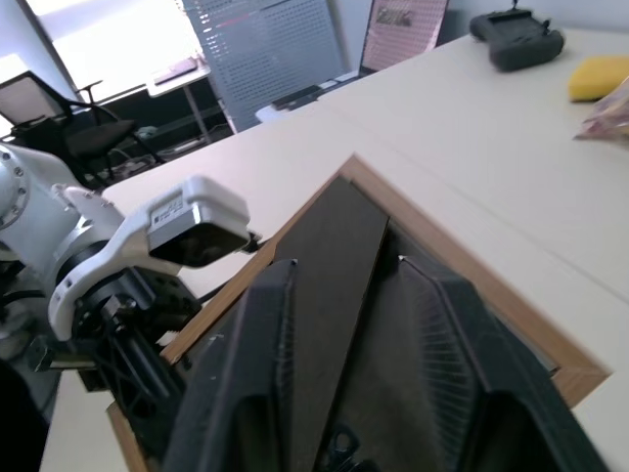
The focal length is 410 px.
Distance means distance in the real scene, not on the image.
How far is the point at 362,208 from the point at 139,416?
0.13 meters

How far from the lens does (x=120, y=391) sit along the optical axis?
6.85 inches

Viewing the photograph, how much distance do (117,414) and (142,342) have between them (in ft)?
0.11

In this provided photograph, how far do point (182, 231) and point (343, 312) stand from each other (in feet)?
0.29

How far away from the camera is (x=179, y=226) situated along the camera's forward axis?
18.6 cm

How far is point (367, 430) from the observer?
0.408ft

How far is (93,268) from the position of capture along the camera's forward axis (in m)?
0.20

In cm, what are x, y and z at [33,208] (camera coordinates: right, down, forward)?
(-17.1, -1.7, 24.1)

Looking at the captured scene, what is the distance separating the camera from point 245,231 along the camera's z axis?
0.20 meters

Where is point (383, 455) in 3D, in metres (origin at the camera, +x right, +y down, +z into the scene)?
(0.020, 0.065, 0.119)

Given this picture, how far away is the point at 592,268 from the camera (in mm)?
279

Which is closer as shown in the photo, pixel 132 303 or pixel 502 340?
pixel 502 340

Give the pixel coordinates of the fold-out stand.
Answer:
[330,295]

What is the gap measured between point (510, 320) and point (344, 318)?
0.170ft

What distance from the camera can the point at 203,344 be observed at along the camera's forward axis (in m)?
0.16

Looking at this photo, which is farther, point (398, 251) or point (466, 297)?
point (398, 251)

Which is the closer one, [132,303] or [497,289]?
[497,289]

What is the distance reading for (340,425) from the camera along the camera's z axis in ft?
0.42
